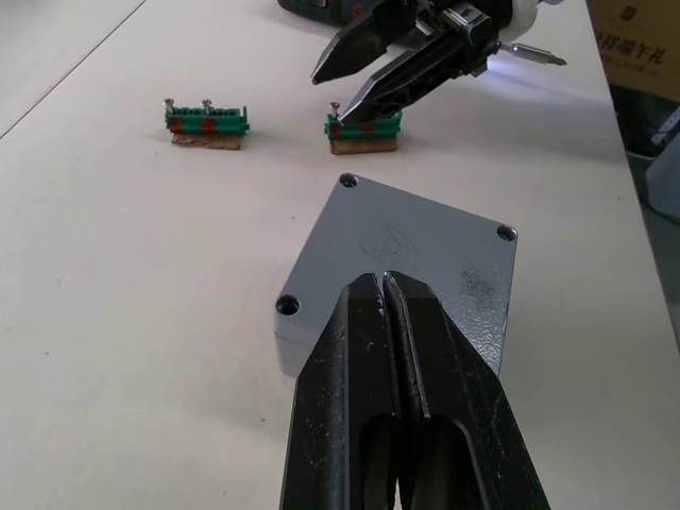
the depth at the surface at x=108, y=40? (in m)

0.309 m

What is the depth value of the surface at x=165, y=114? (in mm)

246 mm

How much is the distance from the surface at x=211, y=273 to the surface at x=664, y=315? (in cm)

23.9 cm

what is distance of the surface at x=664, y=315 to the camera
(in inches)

8.7 in

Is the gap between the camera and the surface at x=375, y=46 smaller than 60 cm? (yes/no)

Yes

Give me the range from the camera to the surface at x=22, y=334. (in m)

0.181 m

